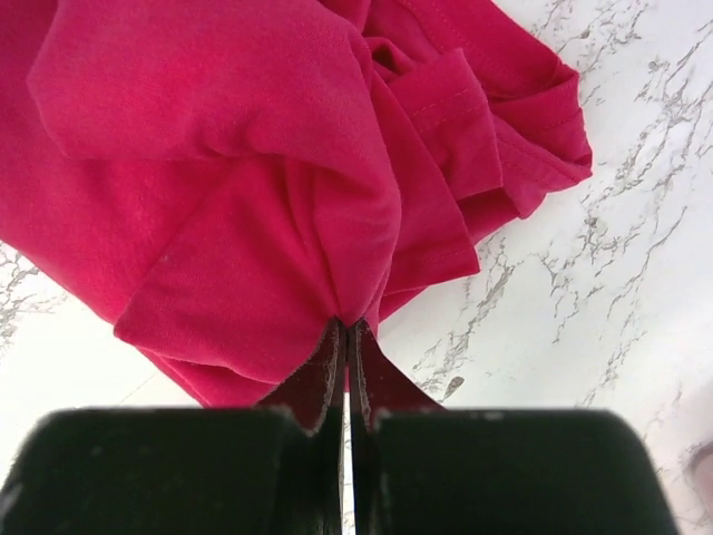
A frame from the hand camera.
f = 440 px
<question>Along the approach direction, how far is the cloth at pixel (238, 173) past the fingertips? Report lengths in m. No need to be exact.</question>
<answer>Around 0.04 m to go.</answer>
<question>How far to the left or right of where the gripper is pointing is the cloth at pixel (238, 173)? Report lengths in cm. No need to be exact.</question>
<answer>Close to 4 cm to the left.</answer>
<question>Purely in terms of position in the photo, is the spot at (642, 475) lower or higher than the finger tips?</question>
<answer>In the photo, the spot at (642, 475) appears lower than the finger tips.</answer>
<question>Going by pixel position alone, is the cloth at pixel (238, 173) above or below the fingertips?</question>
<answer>The cloth at pixel (238, 173) appears above the fingertips in the shot.</answer>
